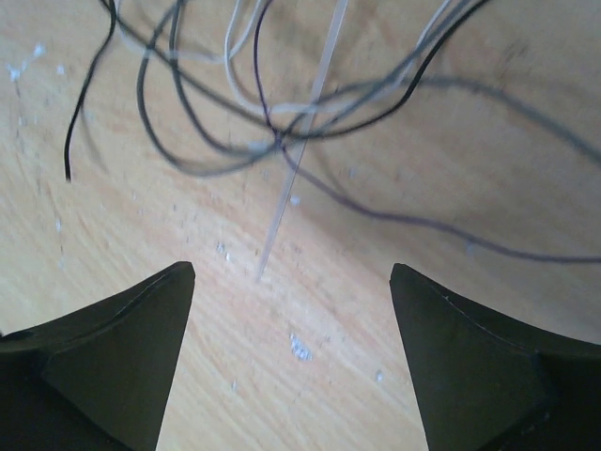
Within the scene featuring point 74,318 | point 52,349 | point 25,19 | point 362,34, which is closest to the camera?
point 52,349

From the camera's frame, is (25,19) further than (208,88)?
Yes

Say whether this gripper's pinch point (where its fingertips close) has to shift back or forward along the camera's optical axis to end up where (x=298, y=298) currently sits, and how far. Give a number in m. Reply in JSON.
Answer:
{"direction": "forward", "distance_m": 0.061}

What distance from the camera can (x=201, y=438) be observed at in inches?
9.51

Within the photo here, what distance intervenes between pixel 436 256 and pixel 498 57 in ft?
0.318

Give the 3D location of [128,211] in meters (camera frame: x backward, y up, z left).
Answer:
(-0.242, 0.010, 0.115)

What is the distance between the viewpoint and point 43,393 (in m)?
0.065

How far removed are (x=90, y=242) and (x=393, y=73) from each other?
0.735ft

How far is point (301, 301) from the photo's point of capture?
20.9cm

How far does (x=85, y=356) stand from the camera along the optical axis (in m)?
0.077

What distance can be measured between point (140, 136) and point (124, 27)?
0.068 metres

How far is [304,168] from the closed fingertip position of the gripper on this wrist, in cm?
7.3

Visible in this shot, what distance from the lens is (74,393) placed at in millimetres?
74

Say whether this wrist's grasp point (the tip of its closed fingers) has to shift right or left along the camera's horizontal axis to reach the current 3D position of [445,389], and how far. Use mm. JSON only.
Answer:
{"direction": "right", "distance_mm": 43}

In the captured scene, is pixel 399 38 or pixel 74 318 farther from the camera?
pixel 399 38

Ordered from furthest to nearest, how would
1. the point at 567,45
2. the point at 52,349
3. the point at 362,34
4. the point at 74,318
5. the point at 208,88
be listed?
the point at 208,88 > the point at 362,34 > the point at 567,45 > the point at 74,318 > the point at 52,349

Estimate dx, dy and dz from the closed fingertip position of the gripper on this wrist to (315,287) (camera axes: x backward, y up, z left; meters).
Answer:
(-0.057, -0.015, -0.013)

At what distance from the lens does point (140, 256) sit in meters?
0.242

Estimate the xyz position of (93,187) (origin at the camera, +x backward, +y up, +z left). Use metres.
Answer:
(-0.249, 0.027, 0.143)

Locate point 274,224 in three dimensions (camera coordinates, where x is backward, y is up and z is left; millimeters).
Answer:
(-210, 2, 16)

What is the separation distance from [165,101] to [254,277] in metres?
0.121

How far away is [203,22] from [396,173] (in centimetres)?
14.2

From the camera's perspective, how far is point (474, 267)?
0.179 metres

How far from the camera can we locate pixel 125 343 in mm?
93

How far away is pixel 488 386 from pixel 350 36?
0.173m

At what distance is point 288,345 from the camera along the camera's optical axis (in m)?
0.214

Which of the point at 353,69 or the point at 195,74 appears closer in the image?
the point at 353,69
